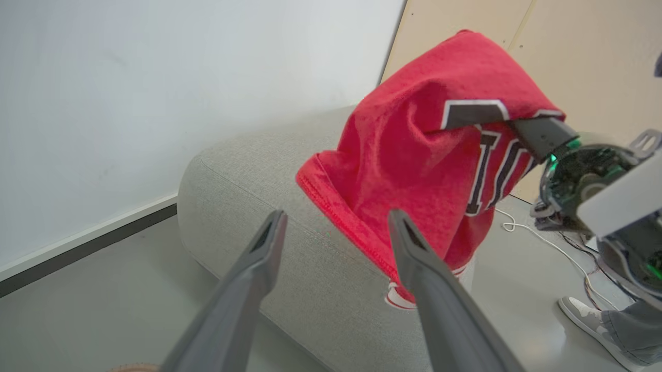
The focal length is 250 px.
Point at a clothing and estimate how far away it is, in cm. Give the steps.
Pixel: (431, 159)
Opposite edges: (354, 244), (522, 69)
Apparent size = √((522 − 354)² + (244 − 69)²) = 243 px
True size ≈ 15.8 cm
Distance from the camera = focal length × true size / apparent size = 250 × 15.8 / 243 = 16.3 cm
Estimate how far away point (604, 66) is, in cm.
95.9
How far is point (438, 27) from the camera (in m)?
1.19
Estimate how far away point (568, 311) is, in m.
0.80
